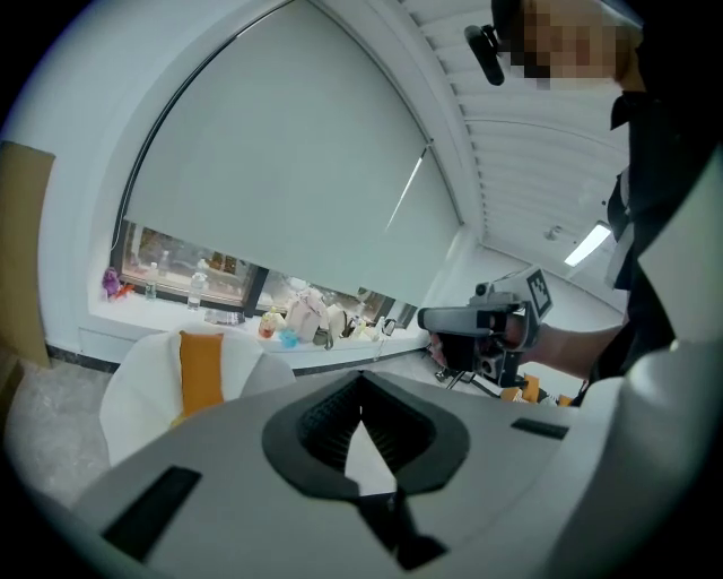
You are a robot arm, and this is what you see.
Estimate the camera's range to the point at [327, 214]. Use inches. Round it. Approximately 44 inches
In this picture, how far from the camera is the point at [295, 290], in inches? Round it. Approximately 59 inches
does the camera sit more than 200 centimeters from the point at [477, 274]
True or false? True
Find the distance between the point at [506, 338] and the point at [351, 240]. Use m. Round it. Approximately 1.30 meters
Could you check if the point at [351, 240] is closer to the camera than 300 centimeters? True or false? True
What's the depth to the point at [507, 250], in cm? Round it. Approximately 293 centimeters
